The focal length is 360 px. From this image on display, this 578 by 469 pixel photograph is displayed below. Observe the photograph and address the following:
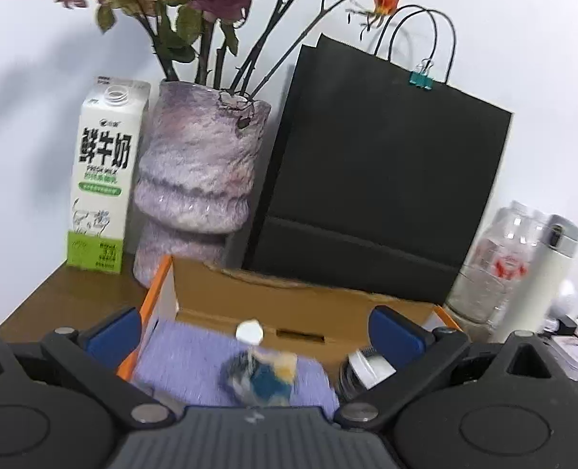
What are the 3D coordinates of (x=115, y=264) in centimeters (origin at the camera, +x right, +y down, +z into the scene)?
(-21.2, 3.9, 40.1)

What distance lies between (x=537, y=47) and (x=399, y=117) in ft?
1.167

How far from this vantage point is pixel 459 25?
417 millimetres

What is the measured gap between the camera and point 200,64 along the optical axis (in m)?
0.307

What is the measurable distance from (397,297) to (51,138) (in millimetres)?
527

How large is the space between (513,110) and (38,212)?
2.545 feet

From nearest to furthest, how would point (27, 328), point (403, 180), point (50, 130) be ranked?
point (27, 328) → point (403, 180) → point (50, 130)

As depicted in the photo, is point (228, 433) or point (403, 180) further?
point (403, 180)

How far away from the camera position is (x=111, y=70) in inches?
16.04

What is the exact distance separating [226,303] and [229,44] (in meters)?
0.264

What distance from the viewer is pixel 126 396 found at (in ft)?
0.205

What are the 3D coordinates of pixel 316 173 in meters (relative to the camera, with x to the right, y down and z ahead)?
(0.029, -0.063, 0.368)

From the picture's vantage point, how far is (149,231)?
1.253 feet

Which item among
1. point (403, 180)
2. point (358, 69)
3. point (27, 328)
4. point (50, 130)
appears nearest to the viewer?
point (27, 328)

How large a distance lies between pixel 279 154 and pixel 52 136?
1.141 ft

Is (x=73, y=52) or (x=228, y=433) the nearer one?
(x=228, y=433)

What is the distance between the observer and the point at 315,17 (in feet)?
1.324

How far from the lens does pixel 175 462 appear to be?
0.150ft

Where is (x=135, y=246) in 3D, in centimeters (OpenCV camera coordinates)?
(-20.2, 1.8, 44.2)

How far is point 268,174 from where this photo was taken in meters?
0.379

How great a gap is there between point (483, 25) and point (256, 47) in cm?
37.8

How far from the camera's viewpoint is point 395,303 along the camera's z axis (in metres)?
0.405

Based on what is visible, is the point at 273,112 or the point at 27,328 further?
the point at 273,112
